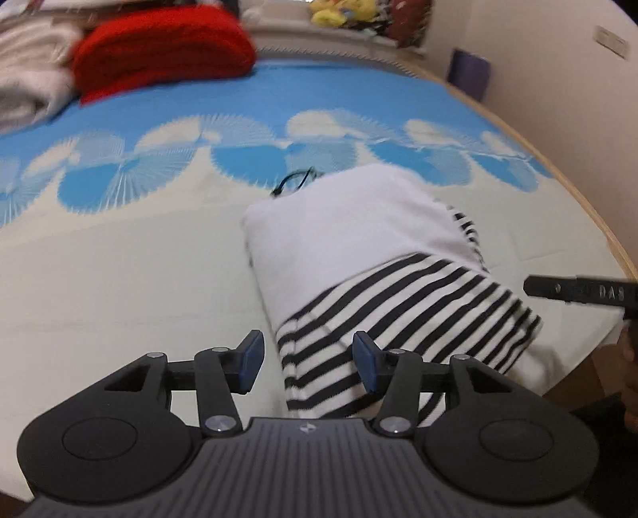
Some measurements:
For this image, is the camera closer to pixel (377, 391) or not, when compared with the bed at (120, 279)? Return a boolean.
true
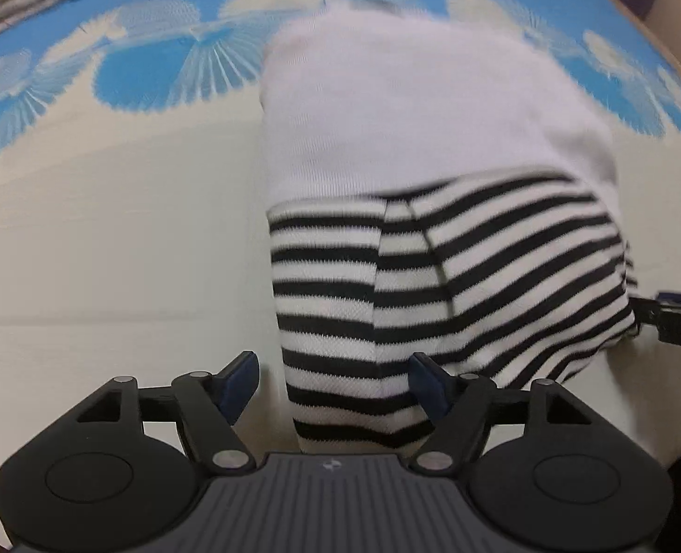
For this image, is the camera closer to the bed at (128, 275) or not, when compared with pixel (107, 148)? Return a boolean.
true
